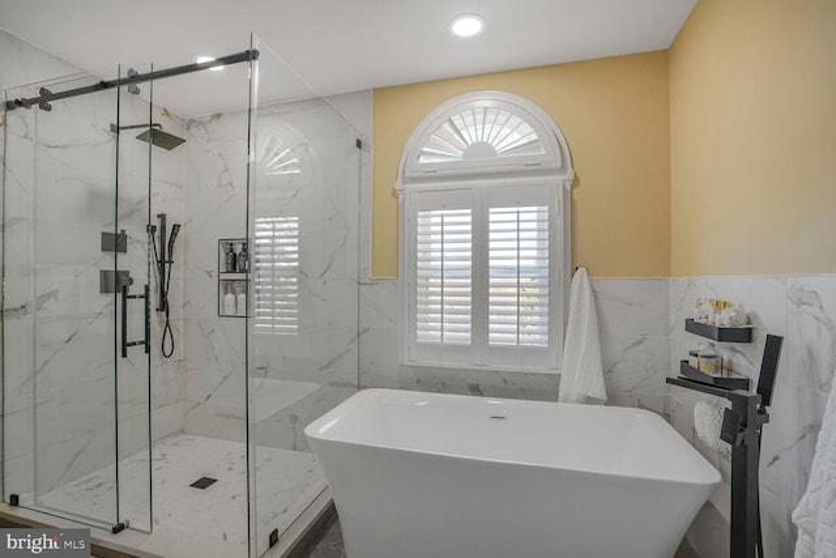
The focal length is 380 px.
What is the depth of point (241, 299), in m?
2.579
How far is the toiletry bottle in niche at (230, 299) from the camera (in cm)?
264.5
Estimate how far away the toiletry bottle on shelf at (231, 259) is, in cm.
262.3
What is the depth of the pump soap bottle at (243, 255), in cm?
246.3
